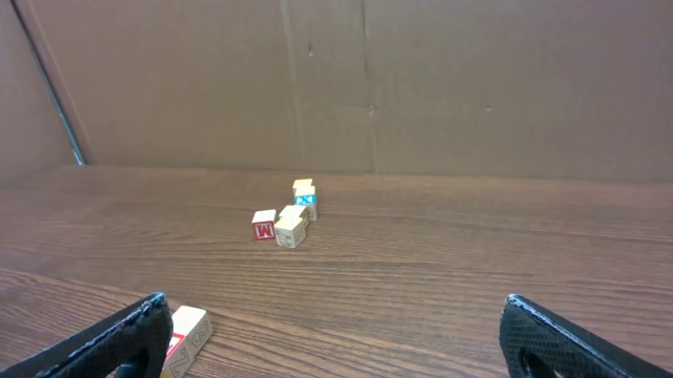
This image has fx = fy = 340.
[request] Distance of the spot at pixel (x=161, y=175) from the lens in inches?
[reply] I'd estimate 30.3 in.
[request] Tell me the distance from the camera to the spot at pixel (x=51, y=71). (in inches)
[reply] It's about 33.8 in away.
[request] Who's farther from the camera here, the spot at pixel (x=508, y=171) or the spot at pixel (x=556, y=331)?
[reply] The more distant is the spot at pixel (x=508, y=171).
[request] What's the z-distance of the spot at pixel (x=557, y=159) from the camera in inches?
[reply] The camera is 21.0 in from the spot at pixel (x=557, y=159).
